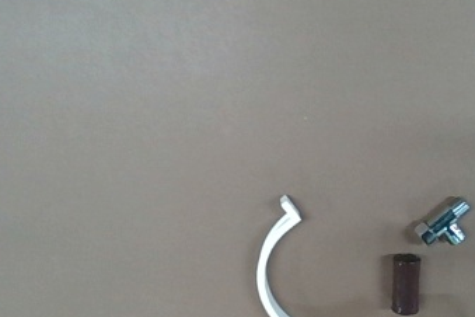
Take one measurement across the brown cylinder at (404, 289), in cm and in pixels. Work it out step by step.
True span ≈ 6.5 cm
Edge pixels: (404, 314), (406, 254)
Apparent span = √((406 − 404)² + (314 − 254)²) = 60 px
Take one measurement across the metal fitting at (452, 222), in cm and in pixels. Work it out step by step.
True span ≈ 5.7 cm
Edge pixels: (427, 244), (470, 207)
Apparent span = √((470 − 427)² + (244 − 207)²) = 57 px
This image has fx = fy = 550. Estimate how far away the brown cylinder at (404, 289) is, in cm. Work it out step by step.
Distance from the camera = focal length × true span ÷ apparent span = 550 × 6.5 ÷ 60 = 59.6 cm
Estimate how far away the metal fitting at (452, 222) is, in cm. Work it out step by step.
Distance from the camera = focal length × true span ÷ apparent span = 550 × 5.7 ÷ 57 = 55.0 cm
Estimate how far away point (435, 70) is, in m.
0.538
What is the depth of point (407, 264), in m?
0.568
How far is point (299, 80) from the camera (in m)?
0.544
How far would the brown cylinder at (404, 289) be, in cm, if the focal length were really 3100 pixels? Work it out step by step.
Distance from the camera = focal length × true span ÷ apparent span = 3100 × 6.5 ÷ 60 = 335.8 cm
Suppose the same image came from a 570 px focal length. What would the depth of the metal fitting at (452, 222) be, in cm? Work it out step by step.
Distance from the camera = focal length × true span ÷ apparent span = 570 × 5.7 ÷ 57 = 57.0 cm
